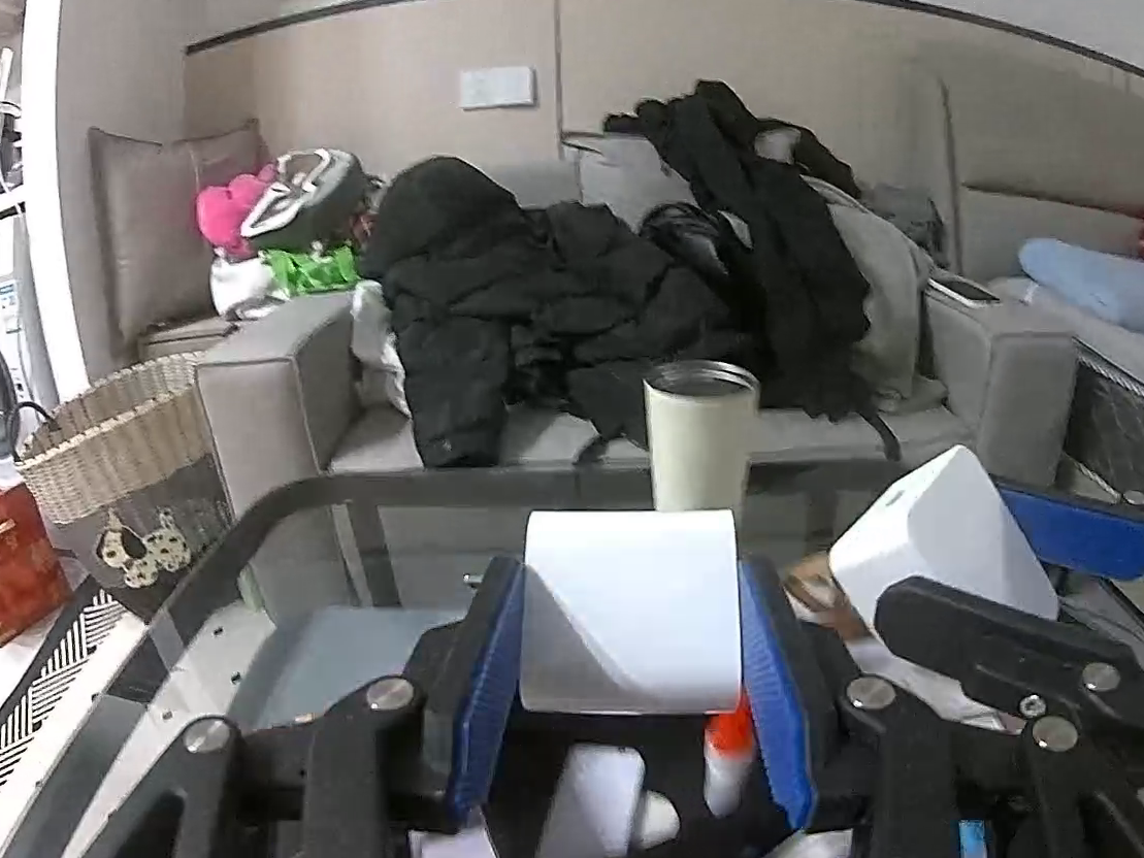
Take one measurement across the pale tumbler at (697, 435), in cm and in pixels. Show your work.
Actual size ≈ 7.9 cm
Edges: (647, 435), (753, 435)
Size in pixels = 753 - 647 = 106 px
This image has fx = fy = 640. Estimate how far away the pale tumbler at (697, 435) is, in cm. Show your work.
Depth = focal length * actual size / size in pixels = 640 * 7.9 / 106 = 47.7 cm
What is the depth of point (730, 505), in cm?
49.5
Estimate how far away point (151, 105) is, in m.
1.10
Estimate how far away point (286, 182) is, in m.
1.20
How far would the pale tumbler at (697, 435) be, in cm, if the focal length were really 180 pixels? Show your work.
Depth = focal length * actual size / size in pixels = 180 * 7.9 / 106 = 13.4 cm
